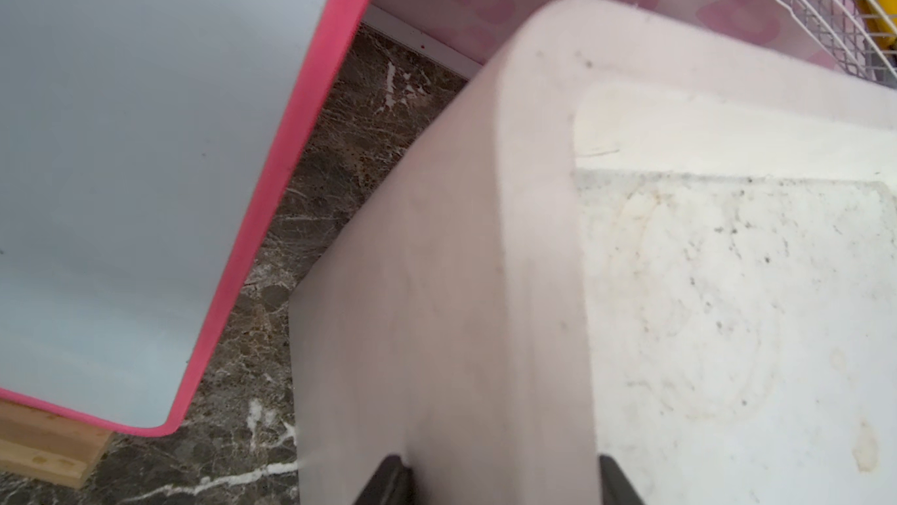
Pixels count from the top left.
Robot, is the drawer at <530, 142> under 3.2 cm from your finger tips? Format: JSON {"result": false}
